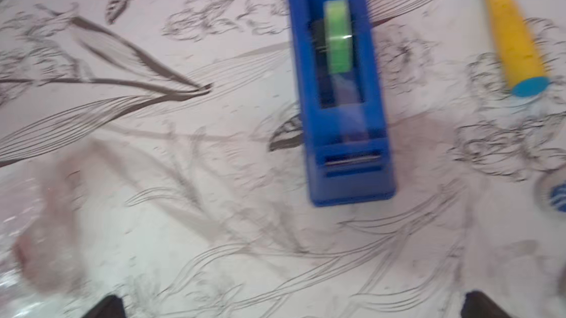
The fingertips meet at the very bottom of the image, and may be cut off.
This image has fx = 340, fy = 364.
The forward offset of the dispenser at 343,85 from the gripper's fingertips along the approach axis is 0.155 meters.
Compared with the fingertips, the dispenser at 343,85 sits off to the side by 0.033 meters right.
